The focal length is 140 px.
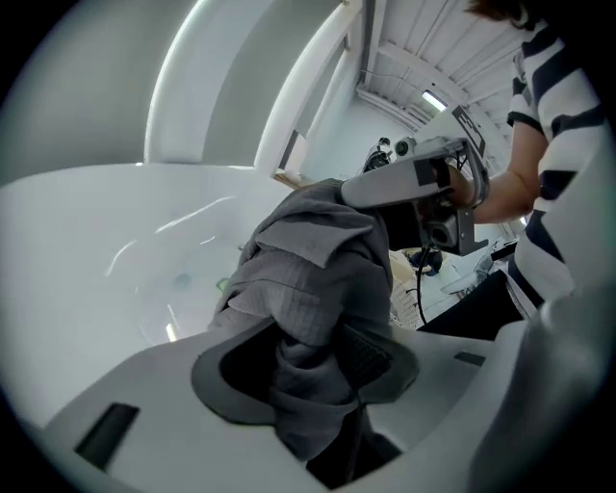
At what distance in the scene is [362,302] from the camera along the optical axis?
0.09m

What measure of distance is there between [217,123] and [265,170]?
2.101ft

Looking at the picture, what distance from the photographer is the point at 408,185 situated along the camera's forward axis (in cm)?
7.8

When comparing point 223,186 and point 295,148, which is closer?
point 223,186

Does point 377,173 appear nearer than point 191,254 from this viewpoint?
Yes

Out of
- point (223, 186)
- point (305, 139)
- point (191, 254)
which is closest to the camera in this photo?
point (191, 254)

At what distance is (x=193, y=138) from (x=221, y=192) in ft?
1.04

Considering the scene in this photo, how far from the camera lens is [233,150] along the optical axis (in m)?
0.90

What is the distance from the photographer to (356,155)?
2.70 metres

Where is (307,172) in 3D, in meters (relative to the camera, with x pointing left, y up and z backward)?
(-0.059, 1.331, -2.416)

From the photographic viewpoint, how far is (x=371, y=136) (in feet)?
8.03

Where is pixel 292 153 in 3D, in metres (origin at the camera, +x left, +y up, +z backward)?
(0.169, 1.319, -1.825)

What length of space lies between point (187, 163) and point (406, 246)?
0.82m

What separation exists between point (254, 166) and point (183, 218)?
0.93 meters

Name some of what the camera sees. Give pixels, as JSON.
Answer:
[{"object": "cloth", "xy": [308, 280]}]

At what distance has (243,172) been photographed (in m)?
0.78

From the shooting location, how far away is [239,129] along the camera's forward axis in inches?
31.87

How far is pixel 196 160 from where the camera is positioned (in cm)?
52.8
